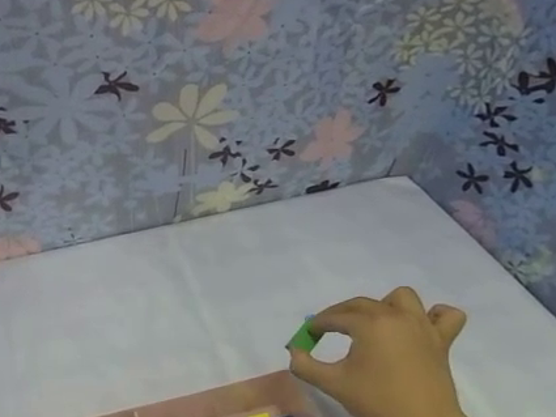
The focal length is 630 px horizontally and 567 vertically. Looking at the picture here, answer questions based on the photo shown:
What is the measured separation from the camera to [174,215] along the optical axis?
76.4cm

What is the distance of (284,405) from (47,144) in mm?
355

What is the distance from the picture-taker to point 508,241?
2.584 feet

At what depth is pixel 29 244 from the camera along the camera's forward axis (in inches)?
27.18

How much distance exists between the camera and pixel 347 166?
32.61 inches

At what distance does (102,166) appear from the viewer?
64.8 centimetres

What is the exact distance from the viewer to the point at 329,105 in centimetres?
72.7

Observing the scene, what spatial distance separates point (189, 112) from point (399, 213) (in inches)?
12.93

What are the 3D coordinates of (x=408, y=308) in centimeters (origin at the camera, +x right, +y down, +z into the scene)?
(9.5, 8.5, 50.0)

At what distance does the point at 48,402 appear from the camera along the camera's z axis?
554mm

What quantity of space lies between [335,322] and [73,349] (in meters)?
0.281

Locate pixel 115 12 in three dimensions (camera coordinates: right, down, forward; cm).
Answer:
(-13.2, -17.6, 51.3)

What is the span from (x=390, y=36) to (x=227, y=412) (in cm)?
44.5

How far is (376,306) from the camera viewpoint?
19.51 inches

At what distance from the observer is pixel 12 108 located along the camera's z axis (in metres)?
0.540

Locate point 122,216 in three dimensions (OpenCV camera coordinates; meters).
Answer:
(-0.182, 0.010, 0.728)
